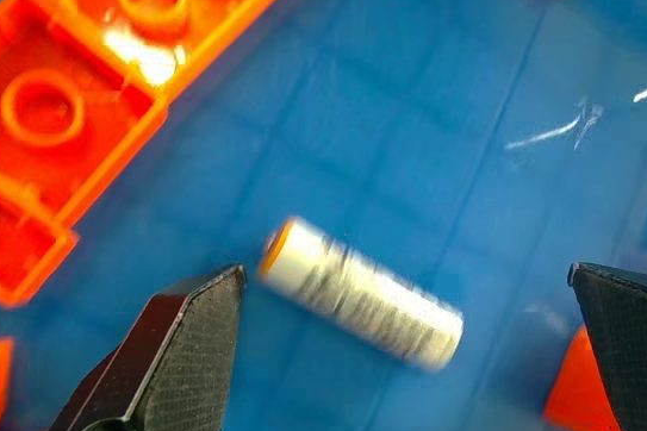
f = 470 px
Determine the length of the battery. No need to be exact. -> 2 inches
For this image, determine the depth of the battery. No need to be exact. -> 4 inches
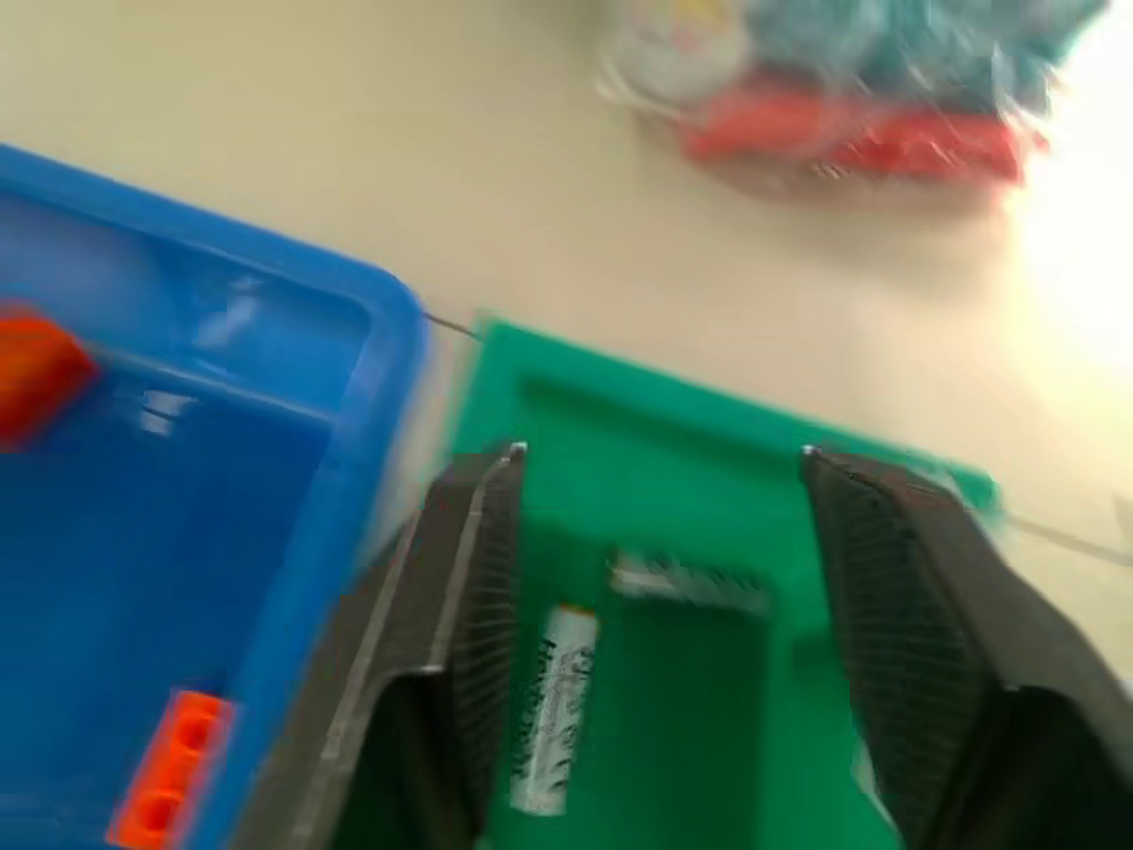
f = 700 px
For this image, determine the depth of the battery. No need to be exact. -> 7 inches
